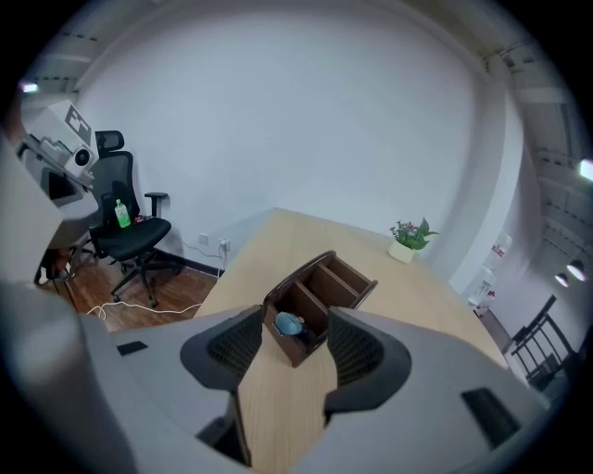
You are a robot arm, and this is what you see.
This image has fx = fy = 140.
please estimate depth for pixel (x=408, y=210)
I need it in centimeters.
About 74 cm

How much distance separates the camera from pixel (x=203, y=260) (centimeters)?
About 107 cm

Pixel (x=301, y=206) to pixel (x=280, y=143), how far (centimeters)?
About 37 cm

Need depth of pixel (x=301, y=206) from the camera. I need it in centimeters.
About 80 cm

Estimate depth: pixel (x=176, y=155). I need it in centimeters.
About 70 cm

